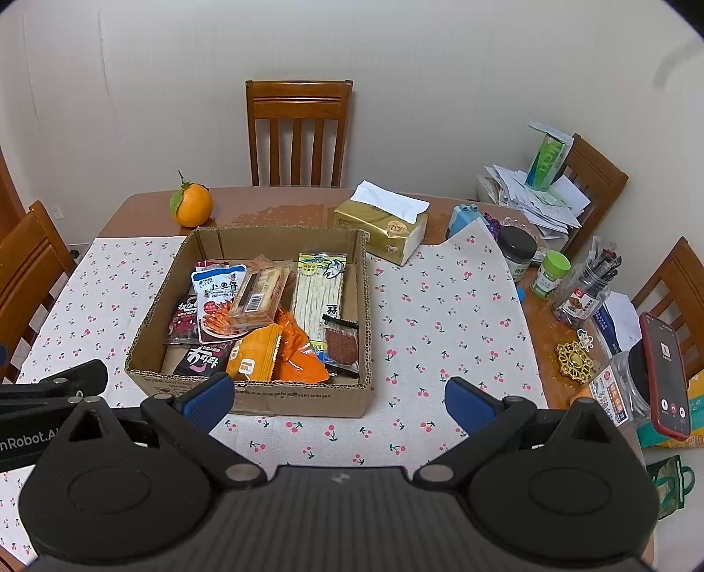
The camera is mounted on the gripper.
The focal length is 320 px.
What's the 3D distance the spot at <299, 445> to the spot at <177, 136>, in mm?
1358 millimetres

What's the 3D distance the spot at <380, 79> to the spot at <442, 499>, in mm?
1312 millimetres

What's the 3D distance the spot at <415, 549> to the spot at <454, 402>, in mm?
93 millimetres

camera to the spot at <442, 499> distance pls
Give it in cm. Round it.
5 centimetres

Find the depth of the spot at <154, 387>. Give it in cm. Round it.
30 centimetres

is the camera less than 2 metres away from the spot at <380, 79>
yes

